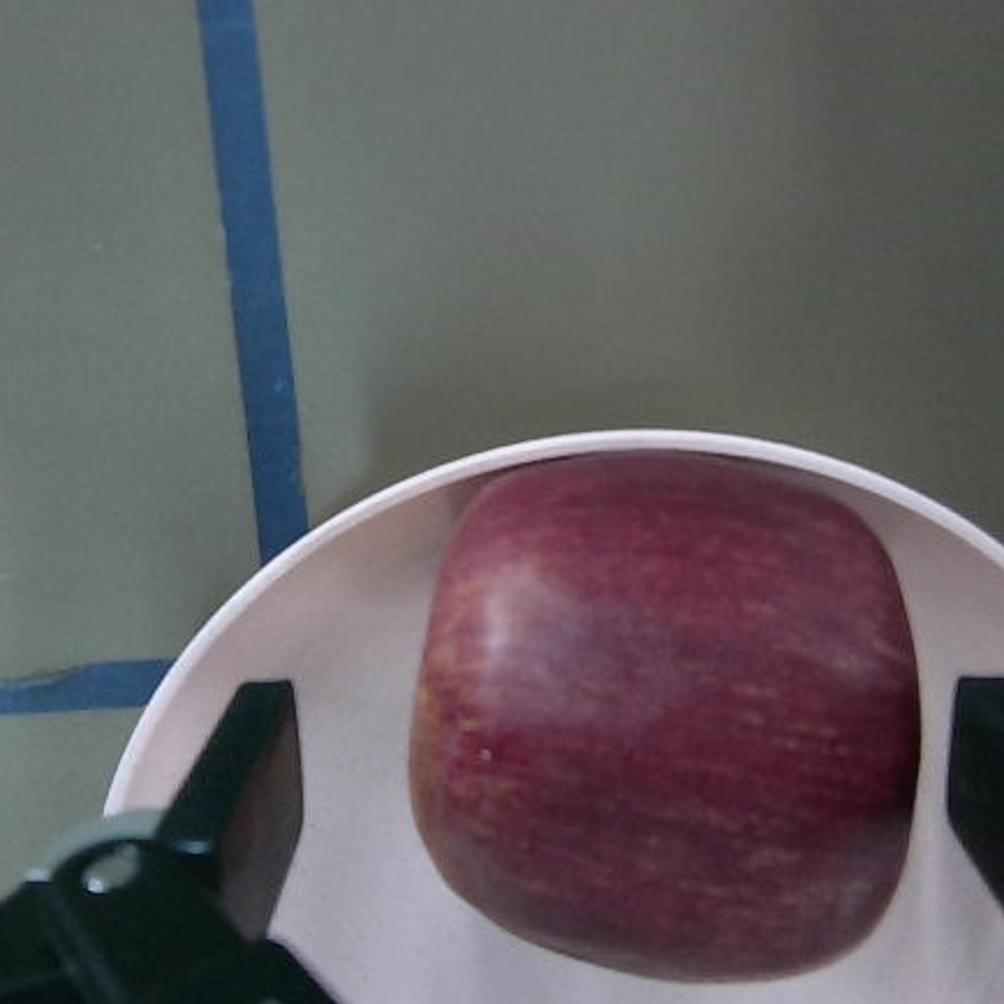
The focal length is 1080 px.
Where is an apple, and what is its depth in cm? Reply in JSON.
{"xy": [667, 711], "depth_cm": 13.2}
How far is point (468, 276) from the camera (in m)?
0.20
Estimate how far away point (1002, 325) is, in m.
0.20
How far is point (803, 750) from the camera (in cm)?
13.1
